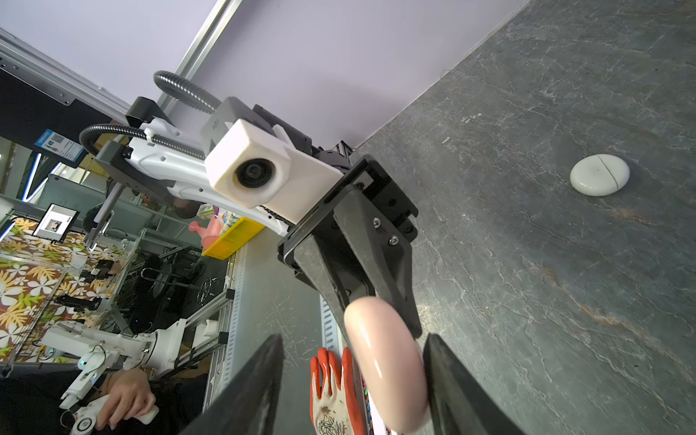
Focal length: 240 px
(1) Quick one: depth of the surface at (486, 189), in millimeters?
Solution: about 389 millimeters
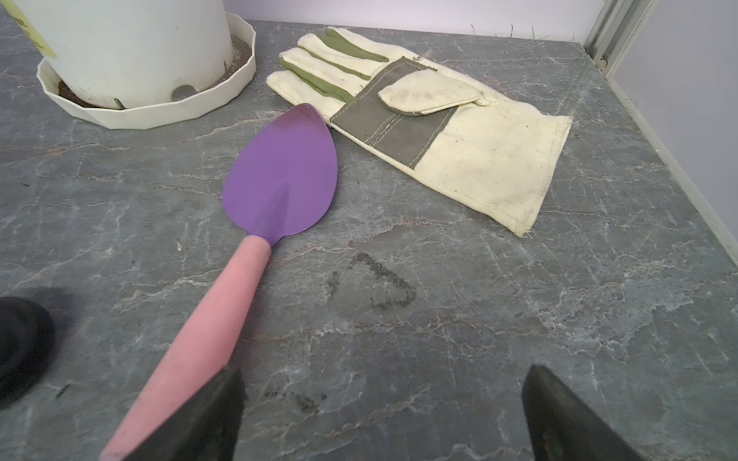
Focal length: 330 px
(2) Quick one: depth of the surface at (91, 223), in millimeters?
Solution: about 211 millimeters
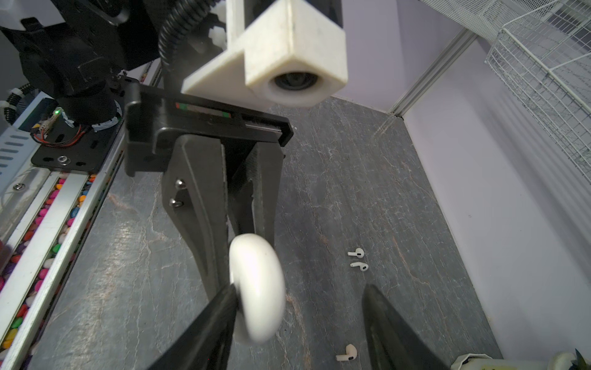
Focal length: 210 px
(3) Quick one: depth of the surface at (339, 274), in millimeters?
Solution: about 362 millimeters
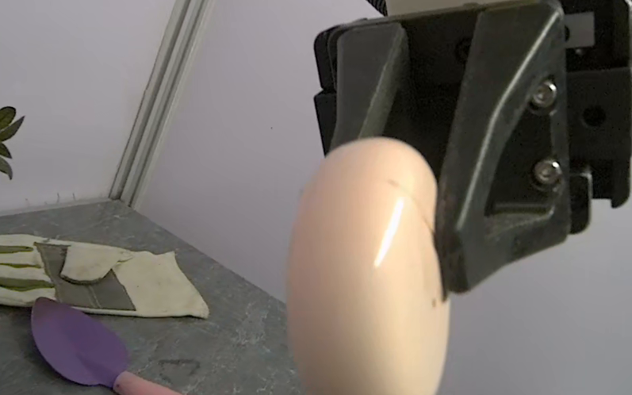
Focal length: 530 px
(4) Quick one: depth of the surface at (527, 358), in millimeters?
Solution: about 719 millimeters
